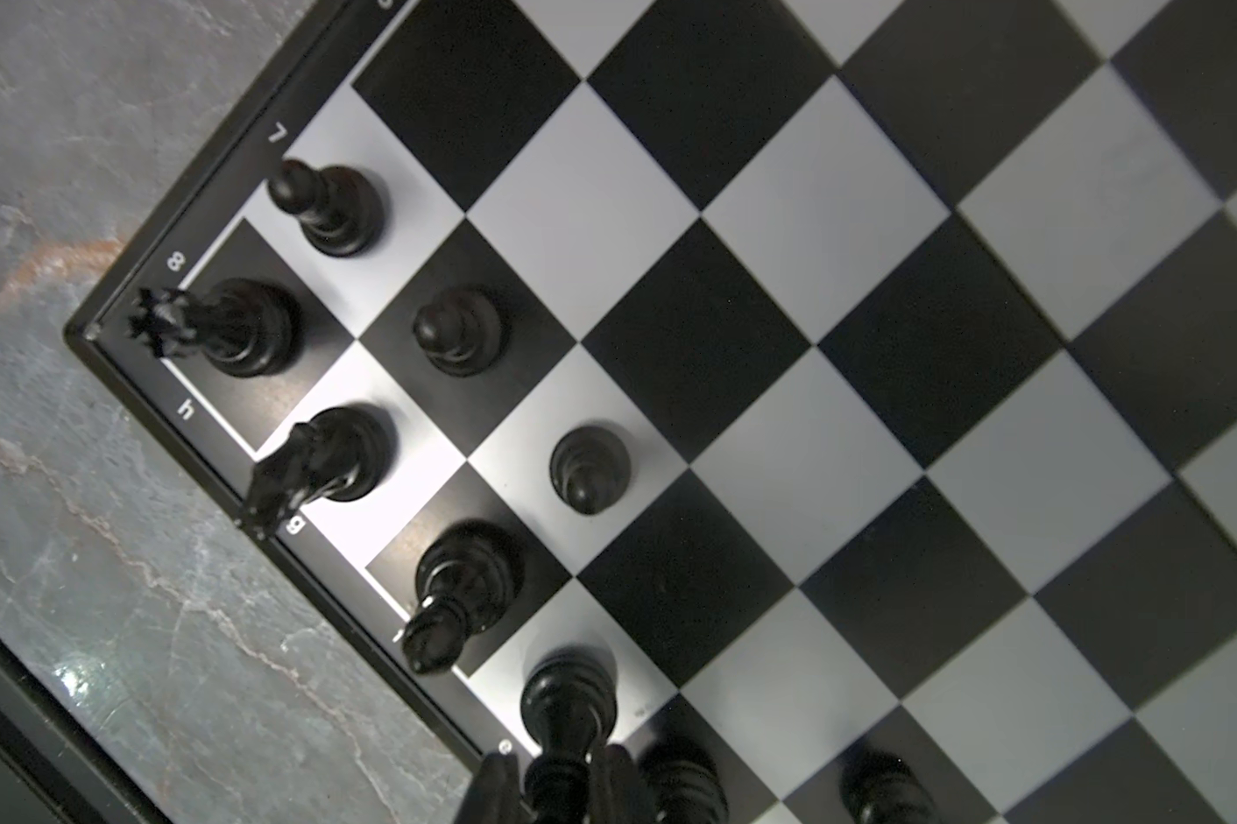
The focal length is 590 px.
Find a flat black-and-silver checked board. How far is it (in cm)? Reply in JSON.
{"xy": [865, 328], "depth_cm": 11.0}
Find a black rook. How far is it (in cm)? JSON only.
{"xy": [219, 328], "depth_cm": 10.4}
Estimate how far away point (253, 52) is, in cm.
12.8
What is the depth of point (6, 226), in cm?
13.7
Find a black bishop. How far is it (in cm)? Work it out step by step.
Pixel: (455, 591)
Opposite edges: (418, 564), (489, 631)
Apparent size = sqrt((489 - 418)^2 + (631 - 564)^2) = 98 px
Actual size ≈ 1.8 cm
Depth = focal length * actual size / apparent size = 590 * 1.8 / 98 = 10.8 cm
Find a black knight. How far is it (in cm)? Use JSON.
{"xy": [320, 460], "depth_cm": 10.1}
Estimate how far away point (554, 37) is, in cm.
10.8
